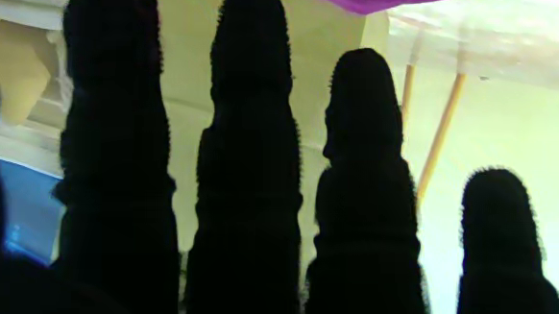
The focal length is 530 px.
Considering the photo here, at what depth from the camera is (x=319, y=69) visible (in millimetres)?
357

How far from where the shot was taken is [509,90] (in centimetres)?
71.4

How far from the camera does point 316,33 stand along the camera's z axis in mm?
358

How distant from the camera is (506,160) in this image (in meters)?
0.722

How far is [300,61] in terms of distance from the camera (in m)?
0.360

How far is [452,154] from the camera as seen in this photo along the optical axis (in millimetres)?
749

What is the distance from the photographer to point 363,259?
0.377 feet

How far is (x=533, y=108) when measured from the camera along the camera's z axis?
0.704 metres
